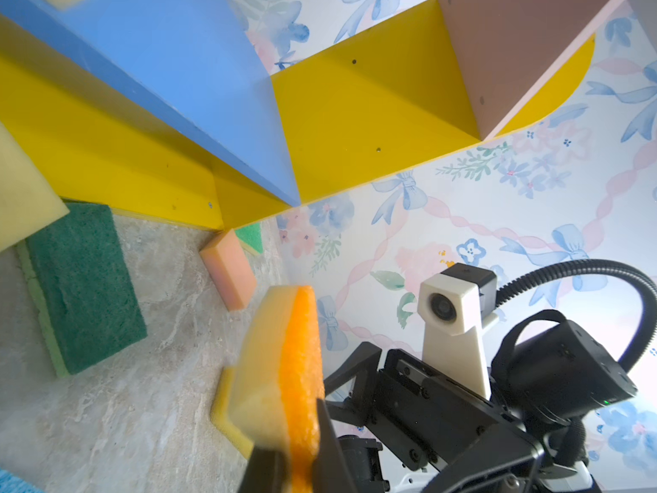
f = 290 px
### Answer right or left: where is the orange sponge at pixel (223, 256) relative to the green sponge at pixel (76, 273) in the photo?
Right

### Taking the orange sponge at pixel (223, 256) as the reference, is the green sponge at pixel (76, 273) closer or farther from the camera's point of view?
Closer

